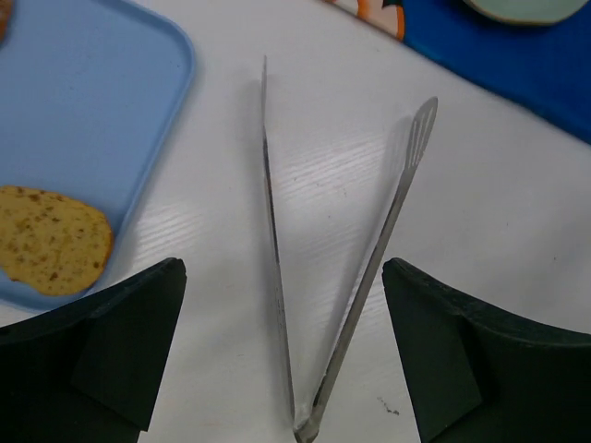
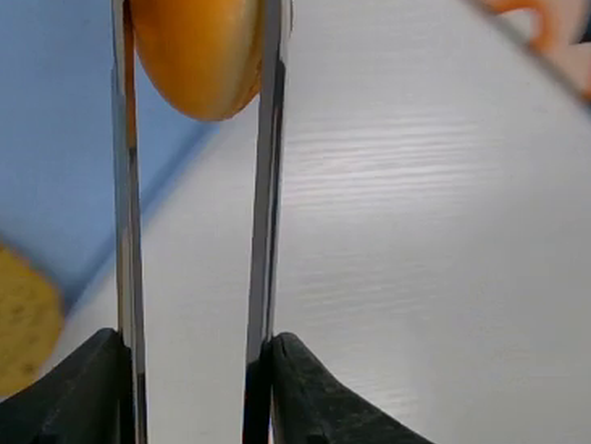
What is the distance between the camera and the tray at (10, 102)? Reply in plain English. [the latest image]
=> About 26.6 centimetres from the camera.
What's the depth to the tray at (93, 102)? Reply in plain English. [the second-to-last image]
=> It's roughly 25.2 centimetres from the lens.
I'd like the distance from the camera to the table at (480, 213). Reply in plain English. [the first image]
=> It's roughly 30.9 centimetres from the lens.
